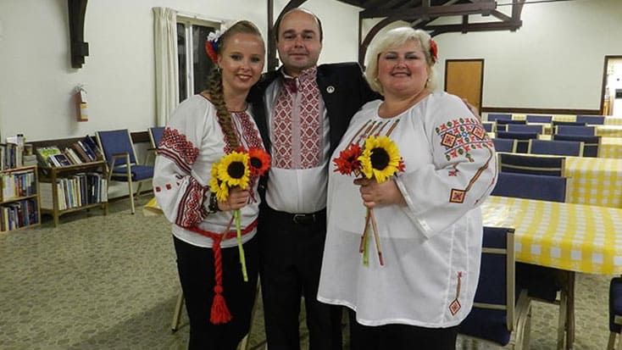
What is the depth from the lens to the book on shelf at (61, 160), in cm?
527.0
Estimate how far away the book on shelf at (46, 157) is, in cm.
516.0
